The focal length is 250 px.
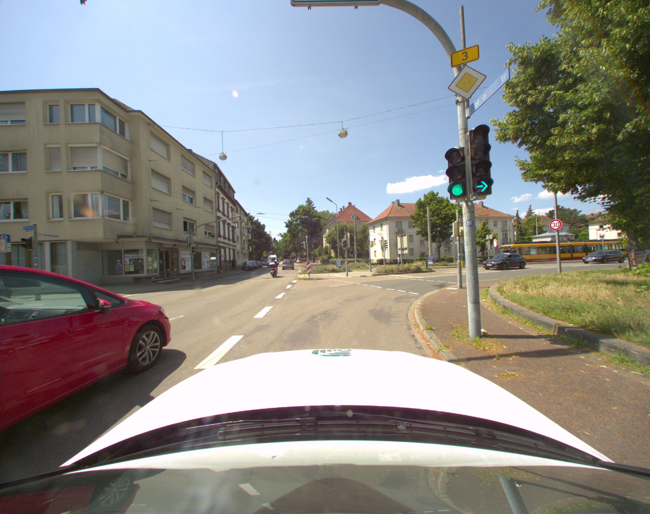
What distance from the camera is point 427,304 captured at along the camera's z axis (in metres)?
6.95

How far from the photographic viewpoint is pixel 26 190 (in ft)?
50.6

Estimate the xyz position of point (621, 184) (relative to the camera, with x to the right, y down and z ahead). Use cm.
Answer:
(897, -216, 729)

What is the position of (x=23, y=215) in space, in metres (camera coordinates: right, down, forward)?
(-19.38, -2.66, 16.04)

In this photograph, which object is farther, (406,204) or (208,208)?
(406,204)

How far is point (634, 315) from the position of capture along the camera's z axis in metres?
3.95

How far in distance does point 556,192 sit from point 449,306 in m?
5.65

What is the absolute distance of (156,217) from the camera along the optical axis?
779 inches

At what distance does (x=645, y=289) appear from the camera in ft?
19.8

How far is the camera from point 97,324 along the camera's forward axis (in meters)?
2.75

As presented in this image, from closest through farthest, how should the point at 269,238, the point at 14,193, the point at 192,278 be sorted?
the point at 14,193
the point at 192,278
the point at 269,238

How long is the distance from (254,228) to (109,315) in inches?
2527

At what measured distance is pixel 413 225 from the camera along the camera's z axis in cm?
4346

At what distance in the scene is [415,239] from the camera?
53.0 meters

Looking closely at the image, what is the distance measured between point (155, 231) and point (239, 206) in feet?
97.8

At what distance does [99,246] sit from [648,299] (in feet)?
85.5

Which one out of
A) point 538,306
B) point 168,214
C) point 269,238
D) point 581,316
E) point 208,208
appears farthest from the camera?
point 269,238

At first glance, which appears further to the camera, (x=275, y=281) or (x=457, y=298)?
(x=275, y=281)

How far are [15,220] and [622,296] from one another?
2830 centimetres

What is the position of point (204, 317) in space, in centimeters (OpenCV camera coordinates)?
(-325, 160, 667)

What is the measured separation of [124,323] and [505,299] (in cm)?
783

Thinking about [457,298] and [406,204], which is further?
[406,204]

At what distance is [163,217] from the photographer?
20.8 m
